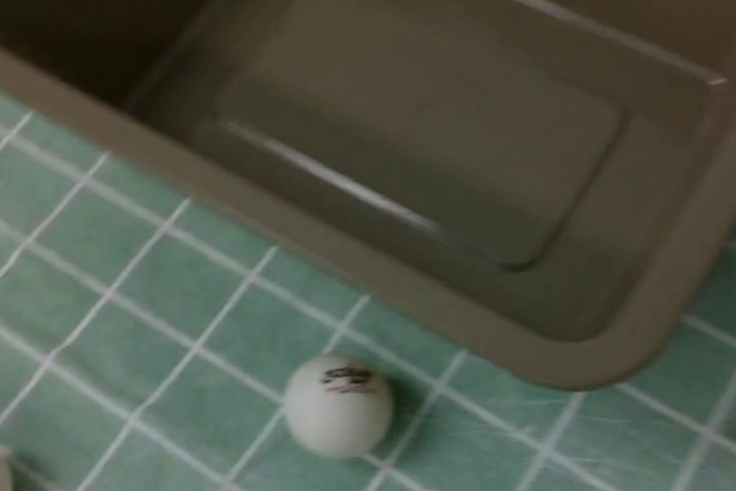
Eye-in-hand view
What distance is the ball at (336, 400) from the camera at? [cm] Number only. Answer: 25.7
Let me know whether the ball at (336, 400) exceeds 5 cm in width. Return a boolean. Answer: False
